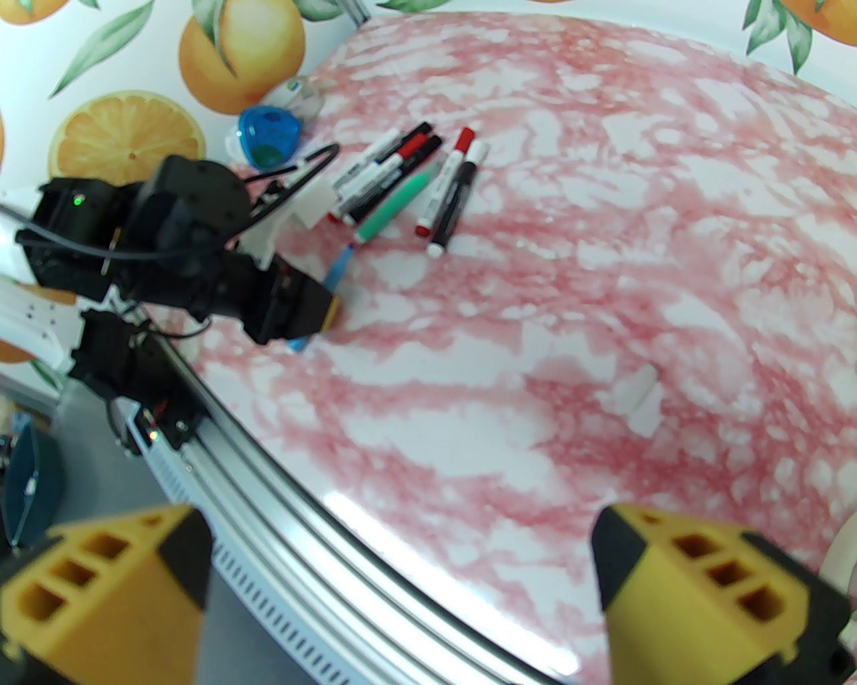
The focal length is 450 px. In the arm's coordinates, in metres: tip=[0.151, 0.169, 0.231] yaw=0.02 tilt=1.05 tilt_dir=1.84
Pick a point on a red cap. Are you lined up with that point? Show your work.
Red cap: at (469, 134)
Where the gripper would land if lowered vertically: (539, 542)
Gap right in the picture ≈ -0.009 m
Gap up in the picture ≈ 0.399 m
Picture right, in the arm's axes = (cos(yaw), sin(yaw)) = (cos(0.02), sin(0.02)) = (1.000, 0.020)
Picture up, in the arm's axes = (-sin(yaw), cos(yaw)) = (-0.020, 1.000)
Move = gap right × picture right + gap up × picture up = -0.009 × (1.000, 0.020) + 0.399 × (-0.020, 1.000) = (-0.017, 0.399) m
New position = tip + move = (0.151, 0.169) + (-0.017, 0.399) = (0.134, 0.568) m
Distance to move = √((-0.017)² + 0.399²) = 0.399 m
Lined up (within 0.02 m)? 0.399 ≥ 0.02, so no
